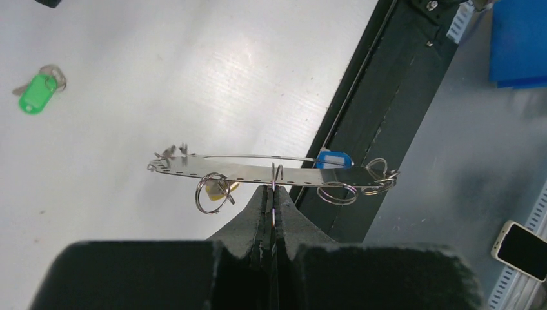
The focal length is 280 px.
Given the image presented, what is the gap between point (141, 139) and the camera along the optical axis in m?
0.346

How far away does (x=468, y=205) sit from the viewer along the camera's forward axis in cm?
50.8

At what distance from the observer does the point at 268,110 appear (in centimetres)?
38.3

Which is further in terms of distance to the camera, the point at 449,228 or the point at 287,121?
the point at 449,228

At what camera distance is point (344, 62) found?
1.324 feet

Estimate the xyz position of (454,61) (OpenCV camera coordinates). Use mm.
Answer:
(291, -159, 455)

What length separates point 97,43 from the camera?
32.0 centimetres

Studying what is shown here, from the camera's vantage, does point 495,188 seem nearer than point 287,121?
No

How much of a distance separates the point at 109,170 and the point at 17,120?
0.108 metres

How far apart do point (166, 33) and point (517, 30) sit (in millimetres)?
515

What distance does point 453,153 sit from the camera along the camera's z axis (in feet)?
1.578

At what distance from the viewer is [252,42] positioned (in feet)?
1.202

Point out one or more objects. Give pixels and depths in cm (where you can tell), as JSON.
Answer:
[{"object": "keyring", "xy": [258, 173]}, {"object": "green key", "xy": [37, 93], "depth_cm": 30.5}, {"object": "blue key", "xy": [332, 159]}, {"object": "black rail", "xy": [387, 116], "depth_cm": 43.4}, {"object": "phone", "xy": [522, 248], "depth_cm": 54.8}, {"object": "yellow key", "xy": [215, 190]}]

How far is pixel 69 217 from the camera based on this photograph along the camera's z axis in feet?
1.103

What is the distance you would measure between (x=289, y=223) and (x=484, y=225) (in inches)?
23.36

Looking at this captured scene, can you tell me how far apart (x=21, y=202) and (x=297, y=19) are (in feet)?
1.333

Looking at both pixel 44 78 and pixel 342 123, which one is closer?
pixel 44 78

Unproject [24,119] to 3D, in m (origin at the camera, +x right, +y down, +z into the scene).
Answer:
(-0.285, -0.043, 0.311)
